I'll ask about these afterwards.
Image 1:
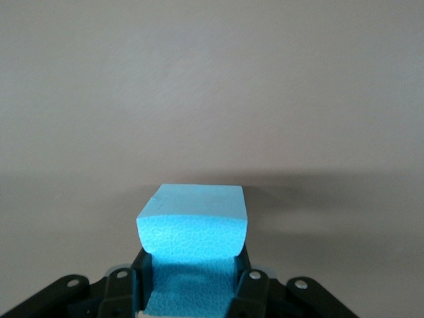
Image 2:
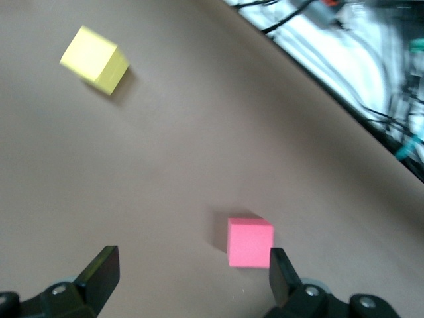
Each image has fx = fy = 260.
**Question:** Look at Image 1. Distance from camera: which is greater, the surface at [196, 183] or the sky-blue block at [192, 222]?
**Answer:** The surface at [196, 183] is farther.

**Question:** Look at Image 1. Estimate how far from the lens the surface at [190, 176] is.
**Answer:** Looks like 226 millimeters.

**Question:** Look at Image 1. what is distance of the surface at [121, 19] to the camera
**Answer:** The surface at [121, 19] sits about 216 millimeters away.

